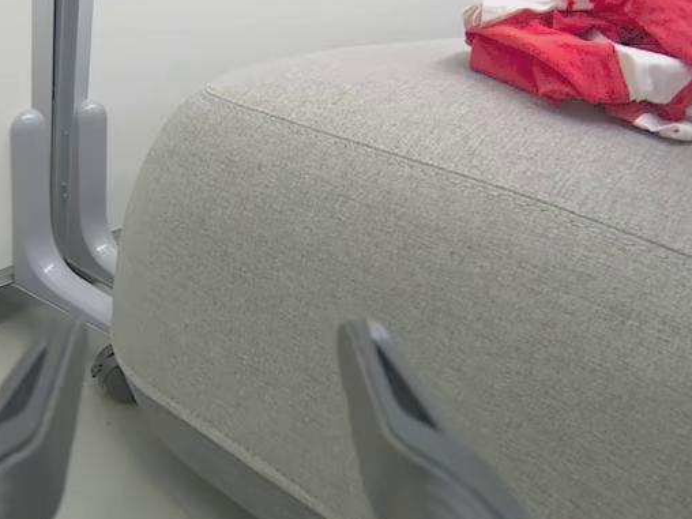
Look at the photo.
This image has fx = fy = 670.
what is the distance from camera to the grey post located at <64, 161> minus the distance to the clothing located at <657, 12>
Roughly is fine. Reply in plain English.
The depth gap between the clothing located at <657, 12> and the farther grey post located at <64, 161> is 297 mm.

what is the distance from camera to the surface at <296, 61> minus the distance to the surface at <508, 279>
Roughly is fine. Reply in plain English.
The depth gap between the surface at <508, 279> and the farther surface at <296, 61> is 138 mm.

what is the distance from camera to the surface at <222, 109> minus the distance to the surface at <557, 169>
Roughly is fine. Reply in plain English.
The depth gap between the surface at <557, 169> and the farther surface at <222, 109> is 74 mm.

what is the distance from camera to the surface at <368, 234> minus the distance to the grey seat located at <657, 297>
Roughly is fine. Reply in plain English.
The depth gap between the grey seat located at <657, 297> and the farther surface at <368, 234> is 51 mm.

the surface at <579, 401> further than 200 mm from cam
yes

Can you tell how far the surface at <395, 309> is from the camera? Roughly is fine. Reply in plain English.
From the viewpoint of this photo, the surface at <395, 309> is 343 mm away.

